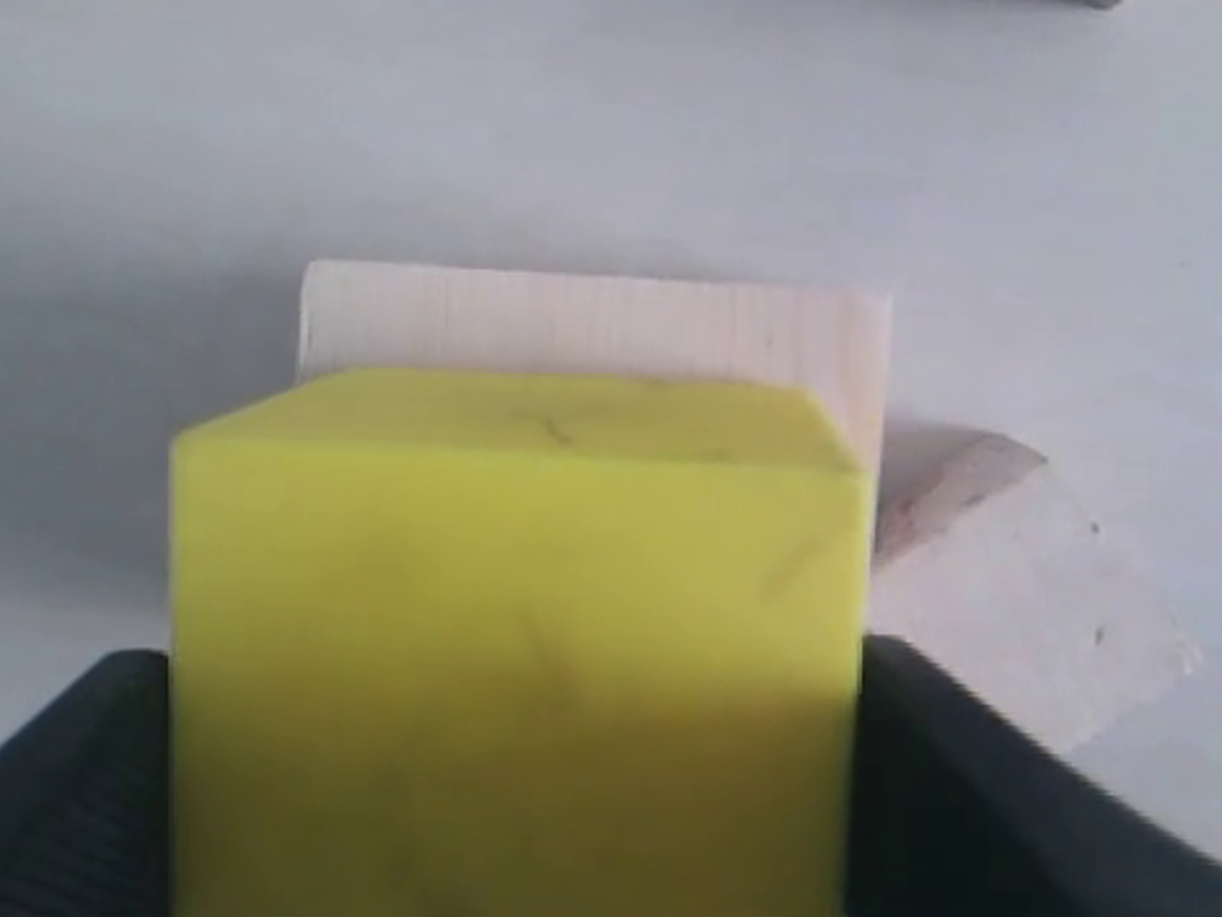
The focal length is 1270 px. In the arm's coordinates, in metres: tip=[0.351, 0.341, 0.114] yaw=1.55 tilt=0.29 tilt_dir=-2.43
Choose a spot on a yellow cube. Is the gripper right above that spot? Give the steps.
Yellow cube: at (519, 656)
Where the gripper would land: (617, 465)
Gap right in the picture ≈ 0.004 m
Gap up in the picture ≈ 0.015 m, after correcting for the viewing angle (in raw pixels, the point is below the landing spot)
Picture right, in the arm's axes = (cos(yaw), sin(yaw)) = (cos(1.55), sin(1.55)) = (0.021, 1.000)
Picture up, in the arm's axes = (-sin(yaw), cos(yaw)) = (-1.000, 0.021)
Move = gap right * picture right + gap up * picture up = 0.004 * (0.021, 1.000) + 0.015 * (-1.000, 0.021) = (-0.015, 0.004) m
New position = tip + move = (0.351, 0.341) + (-0.015, 0.004) = (0.336, 0.345) m
Length of the move = sqrt((-0.015)^2 + 0.004^2) = 0.016 m
Lined up (within 0.02 m)? 0.016 < 0.02, so yes
